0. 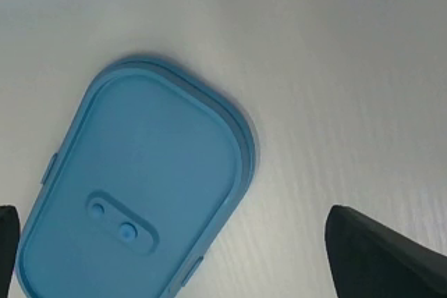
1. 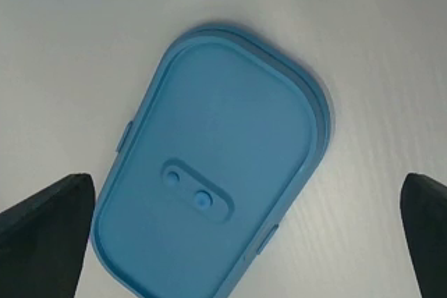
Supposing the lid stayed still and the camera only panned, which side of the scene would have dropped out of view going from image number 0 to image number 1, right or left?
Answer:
Right.
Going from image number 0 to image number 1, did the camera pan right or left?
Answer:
Left.
